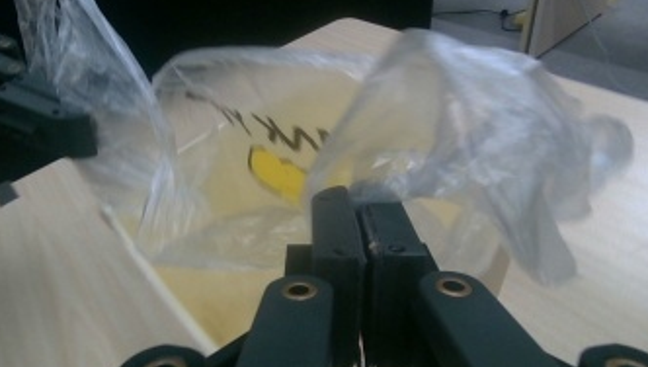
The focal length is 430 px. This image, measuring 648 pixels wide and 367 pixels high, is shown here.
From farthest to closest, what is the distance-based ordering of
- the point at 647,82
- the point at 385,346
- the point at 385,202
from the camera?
the point at 647,82 → the point at 385,202 → the point at 385,346

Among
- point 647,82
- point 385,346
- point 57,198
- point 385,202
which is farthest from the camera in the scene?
point 647,82

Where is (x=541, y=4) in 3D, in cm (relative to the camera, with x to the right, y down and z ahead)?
(79.0, -65.0, 156.8)

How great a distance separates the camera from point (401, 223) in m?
0.090

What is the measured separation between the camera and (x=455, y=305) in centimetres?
6.5

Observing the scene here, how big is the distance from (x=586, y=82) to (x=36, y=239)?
175.9 cm

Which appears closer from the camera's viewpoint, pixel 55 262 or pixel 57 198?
pixel 55 262

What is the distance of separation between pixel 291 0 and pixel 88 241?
88.1cm

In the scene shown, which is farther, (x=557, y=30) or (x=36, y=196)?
(x=557, y=30)

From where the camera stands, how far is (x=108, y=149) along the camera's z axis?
0.188 metres

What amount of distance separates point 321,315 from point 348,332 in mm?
16

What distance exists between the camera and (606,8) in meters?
1.916

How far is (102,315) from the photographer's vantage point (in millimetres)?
331

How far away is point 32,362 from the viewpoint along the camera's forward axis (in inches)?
12.16

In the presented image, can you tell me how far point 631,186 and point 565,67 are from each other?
5.056 ft

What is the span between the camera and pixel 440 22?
204.9 centimetres

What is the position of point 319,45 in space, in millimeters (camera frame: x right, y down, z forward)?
(-8, -203, 630)

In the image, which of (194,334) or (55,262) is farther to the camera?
(55,262)

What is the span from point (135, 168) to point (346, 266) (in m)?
0.153

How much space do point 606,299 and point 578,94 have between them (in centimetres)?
25.9

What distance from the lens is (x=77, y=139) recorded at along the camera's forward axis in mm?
177

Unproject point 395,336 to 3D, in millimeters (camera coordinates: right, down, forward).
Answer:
(13, 28, 78)

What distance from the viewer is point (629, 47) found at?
5.617ft
